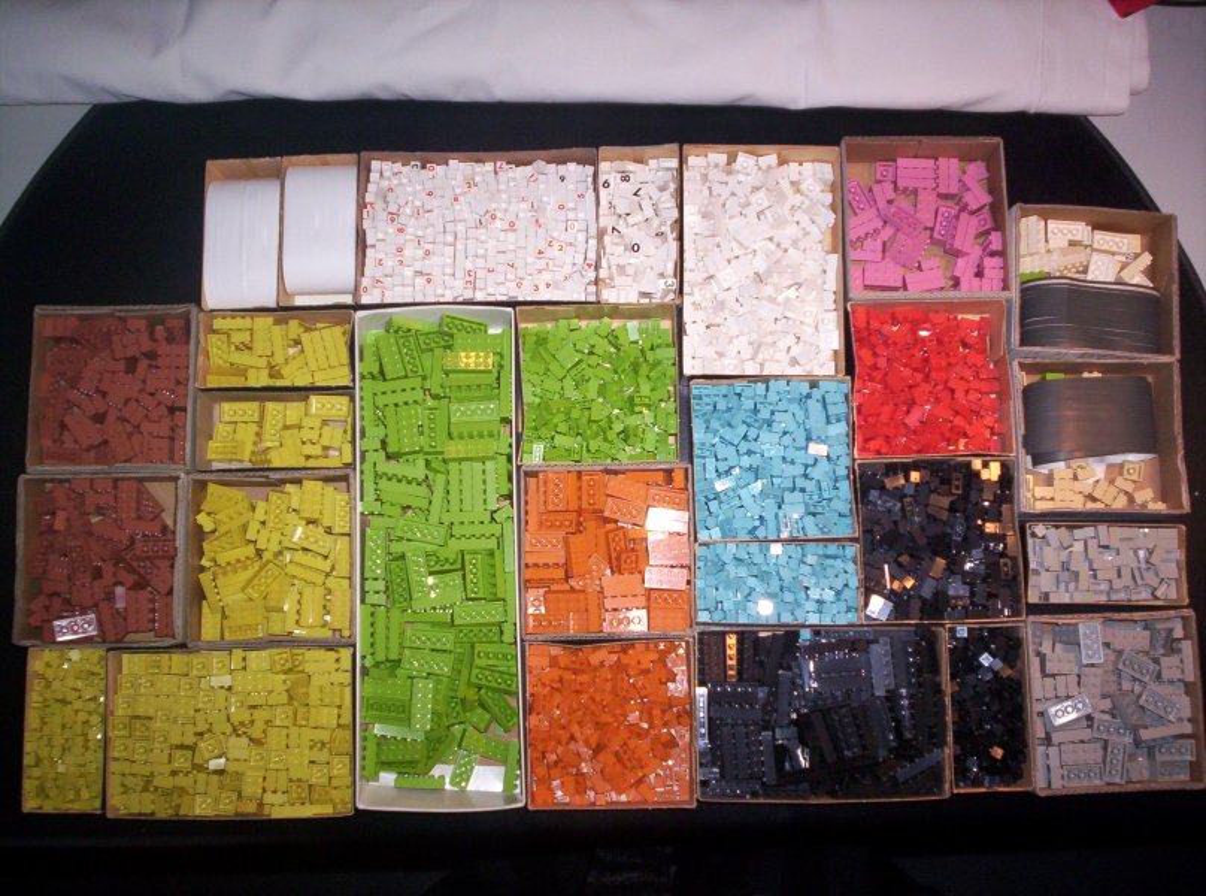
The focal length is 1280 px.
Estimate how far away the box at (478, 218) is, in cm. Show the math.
Edge pixels: (360, 229), (598, 226)
Physical span ≈ 12.3 cm
Span in the image = sqrt((598 - 360)^2 + (229 - 226)^2) = 238 px
Distance from the camera = focal length * physical span / span in the image = 1280 * 12.3 / 238 = 66.2 cm
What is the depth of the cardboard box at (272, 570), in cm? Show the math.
Edge pixels: (191, 561), (354, 561)
Physical span ≈ 8.1 cm
Span in the image = 354 - 191 = 163 px
Distance from the camera = focal length * physical span / span in the image = 1280 * 8.1 / 163 = 63.6 cm
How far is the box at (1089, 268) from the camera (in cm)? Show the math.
Edge pixels: (1018, 281), (1176, 281)
Physical span ≈ 8.2 cm
Span in the image = 1176 - 1018 = 158 px
Distance from the camera = focal length * physical span / span in the image = 1280 * 8.2 / 158 = 66.4 cm
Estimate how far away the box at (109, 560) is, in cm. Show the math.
Edge pixels: (15, 564), (183, 564)
Physical span ≈ 8.4 cm
Span in the image = 183 - 15 = 168 px
Distance from the camera = focal length * physical span / span in the image = 1280 * 8.4 / 168 = 64.0 cm
